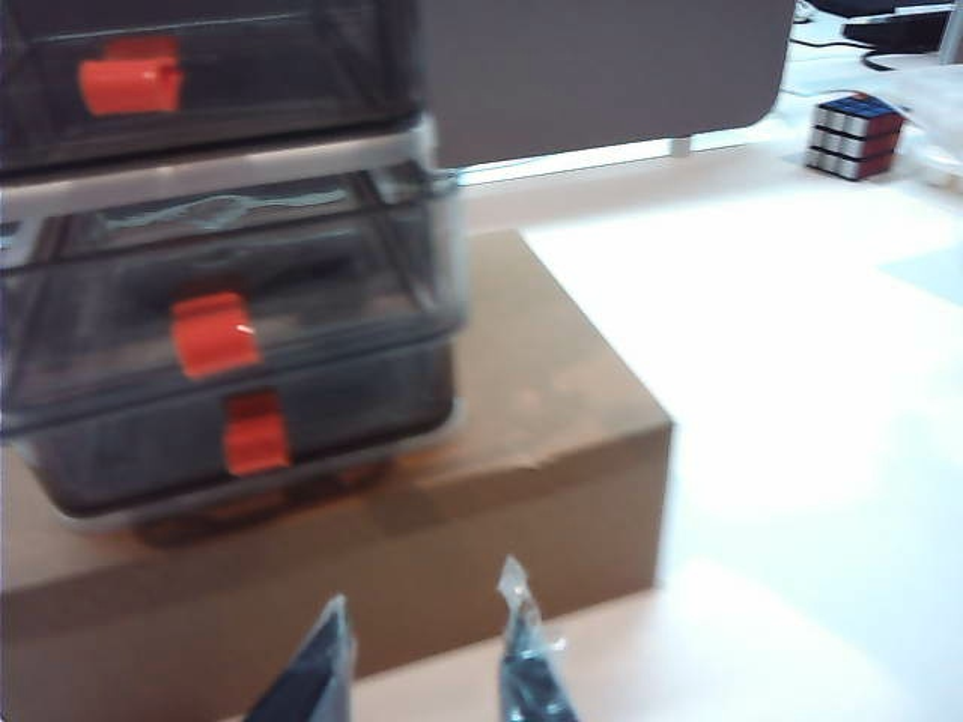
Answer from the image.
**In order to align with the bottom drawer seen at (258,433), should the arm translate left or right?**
Left

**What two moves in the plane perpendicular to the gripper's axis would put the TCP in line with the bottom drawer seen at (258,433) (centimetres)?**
Left 6.1 cm and down 3.7 cm

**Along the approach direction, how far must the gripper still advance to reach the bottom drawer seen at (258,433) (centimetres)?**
Around 10.1 cm

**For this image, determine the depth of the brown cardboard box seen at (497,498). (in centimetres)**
Around 24.3 cm

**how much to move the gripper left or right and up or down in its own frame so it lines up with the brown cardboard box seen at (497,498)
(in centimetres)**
Right 0.9 cm and down 8.1 cm

